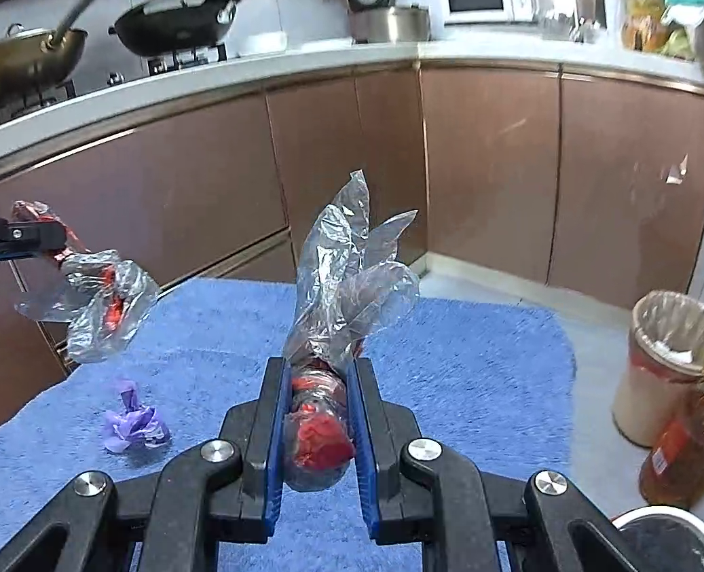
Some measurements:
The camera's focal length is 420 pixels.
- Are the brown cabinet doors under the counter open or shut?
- The brown cabinet doors are shut.
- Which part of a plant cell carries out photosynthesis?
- The chloroplast
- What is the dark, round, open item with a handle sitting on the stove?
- It is a black wok or pan.
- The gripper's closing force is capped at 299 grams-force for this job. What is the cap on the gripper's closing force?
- 299 grams-force
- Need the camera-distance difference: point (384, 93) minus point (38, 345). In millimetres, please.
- 509 mm
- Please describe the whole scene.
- A gripper in a kitchen is holding a crumpled clear plastic wrapper with red parts above a blue, fuzzy mat. A similar wrapper is held at the left, and a small crumpled purple piece lies on the mat. Brown cabinets, a counter with cookware and a lined bin are around it.
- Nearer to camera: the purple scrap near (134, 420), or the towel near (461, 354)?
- the purple scrap
